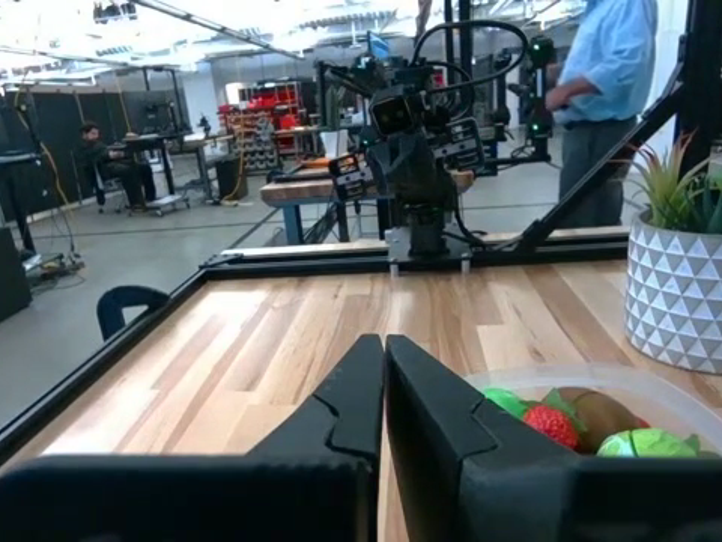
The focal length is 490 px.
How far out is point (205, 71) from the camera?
491.6 centimetres

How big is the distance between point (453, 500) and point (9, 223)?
4.73 m

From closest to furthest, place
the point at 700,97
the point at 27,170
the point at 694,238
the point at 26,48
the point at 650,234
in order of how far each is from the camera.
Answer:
the point at 694,238 < the point at 650,234 < the point at 700,97 < the point at 27,170 < the point at 26,48

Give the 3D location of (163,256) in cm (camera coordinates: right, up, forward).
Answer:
(-164.1, 11.9, 398.3)

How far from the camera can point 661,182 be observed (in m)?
0.43

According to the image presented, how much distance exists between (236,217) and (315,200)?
332.3 centimetres

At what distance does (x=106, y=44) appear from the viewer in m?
4.66

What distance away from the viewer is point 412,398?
80 mm

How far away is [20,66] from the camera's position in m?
4.46

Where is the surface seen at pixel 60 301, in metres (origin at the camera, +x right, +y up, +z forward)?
(-2.059, -0.211, 3.257)

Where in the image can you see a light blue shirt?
(608, 76)

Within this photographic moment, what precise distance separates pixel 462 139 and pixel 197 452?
431mm

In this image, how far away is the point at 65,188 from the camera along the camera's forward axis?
4738 mm

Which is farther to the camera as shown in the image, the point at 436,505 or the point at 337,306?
the point at 337,306

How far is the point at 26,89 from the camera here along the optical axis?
13.908 ft

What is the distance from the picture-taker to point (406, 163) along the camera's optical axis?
0.60m

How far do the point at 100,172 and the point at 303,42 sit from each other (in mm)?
2436

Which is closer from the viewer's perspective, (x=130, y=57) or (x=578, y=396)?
(x=578, y=396)
